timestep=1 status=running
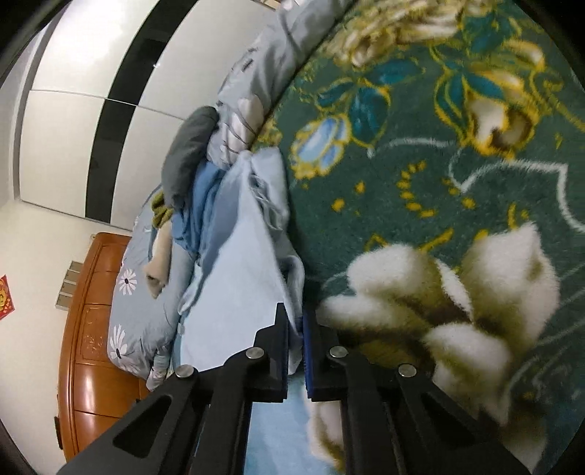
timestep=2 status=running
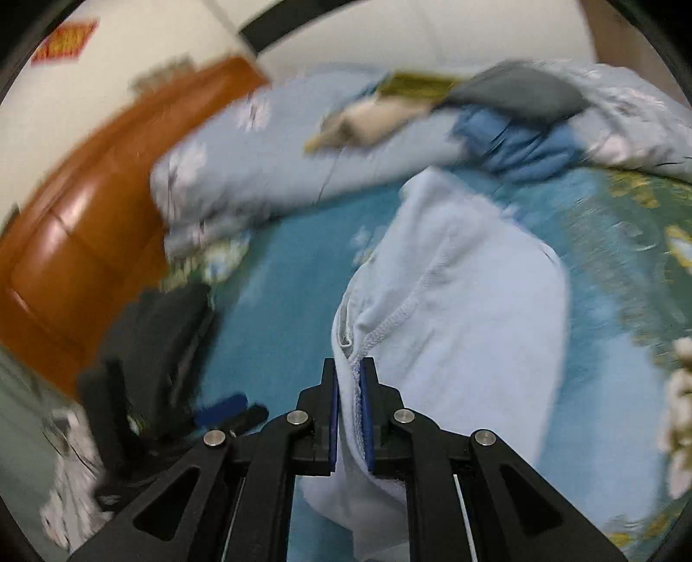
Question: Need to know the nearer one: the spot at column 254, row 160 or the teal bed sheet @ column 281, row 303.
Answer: The teal bed sheet @ column 281, row 303.

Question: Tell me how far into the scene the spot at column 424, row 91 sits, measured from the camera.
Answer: Approximately 45.0cm.

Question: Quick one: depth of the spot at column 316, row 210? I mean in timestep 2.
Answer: Approximately 48.5cm.

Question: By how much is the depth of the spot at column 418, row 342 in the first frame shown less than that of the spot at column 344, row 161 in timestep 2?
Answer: 37.7cm.

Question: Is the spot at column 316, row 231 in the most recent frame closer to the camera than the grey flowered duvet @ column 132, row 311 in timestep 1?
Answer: Yes.

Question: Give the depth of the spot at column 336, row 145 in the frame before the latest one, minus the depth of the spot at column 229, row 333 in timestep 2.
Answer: -23.6cm.

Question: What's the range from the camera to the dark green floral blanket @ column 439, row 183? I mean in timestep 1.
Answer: Approximately 8.6cm.

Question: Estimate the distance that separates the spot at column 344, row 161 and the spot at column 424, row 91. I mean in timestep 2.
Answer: Approximately 27.7cm.

